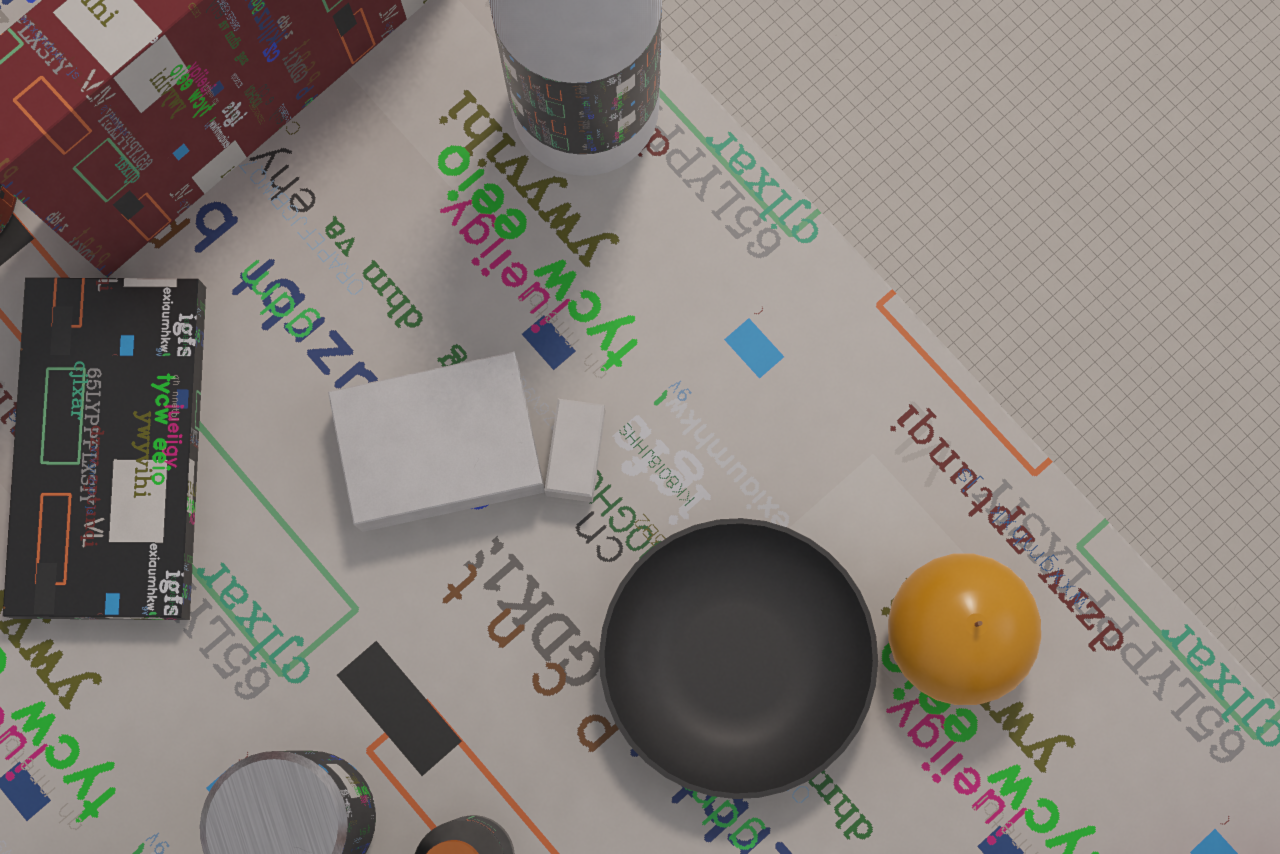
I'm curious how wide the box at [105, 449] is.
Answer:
About 0.103 m
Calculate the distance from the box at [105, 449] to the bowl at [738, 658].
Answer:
About 0.376 m
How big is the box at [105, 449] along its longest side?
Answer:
About 0.194 m
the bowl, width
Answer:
About 0.152 m
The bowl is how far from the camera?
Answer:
About 1.043 m
